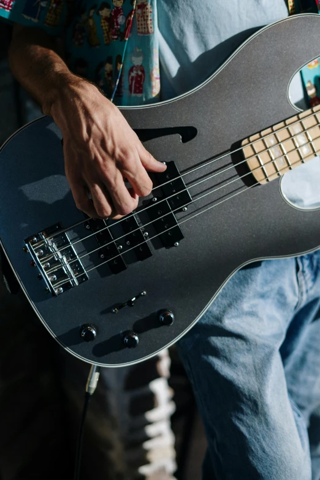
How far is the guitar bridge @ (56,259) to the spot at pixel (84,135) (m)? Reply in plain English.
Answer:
Straight-line distance, the guitar bridge @ (56,259) to the spot at pixel (84,135): 0.166 metres.
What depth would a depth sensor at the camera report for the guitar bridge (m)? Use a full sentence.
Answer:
In this image, the depth of the guitar bridge is roughly 0.801 metres.
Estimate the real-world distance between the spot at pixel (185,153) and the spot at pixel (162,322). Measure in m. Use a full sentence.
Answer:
The Euclidean distance from the spot at pixel (185,153) to the spot at pixel (162,322) measures 0.221 metres.
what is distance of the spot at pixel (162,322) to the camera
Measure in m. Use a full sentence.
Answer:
The distance between the lens and the spot at pixel (162,322) is 0.825 metres.
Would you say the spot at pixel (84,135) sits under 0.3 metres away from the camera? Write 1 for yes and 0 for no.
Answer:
0
